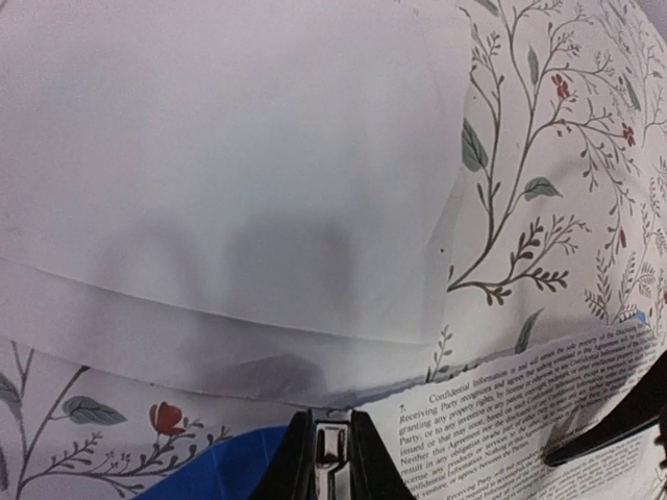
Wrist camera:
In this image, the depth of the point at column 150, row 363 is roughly 95 mm.
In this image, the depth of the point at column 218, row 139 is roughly 106 mm.
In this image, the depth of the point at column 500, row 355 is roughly 127 mm.
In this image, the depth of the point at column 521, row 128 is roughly 143 mm.
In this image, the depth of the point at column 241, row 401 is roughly 102 mm.
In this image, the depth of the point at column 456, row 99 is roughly 131 mm.
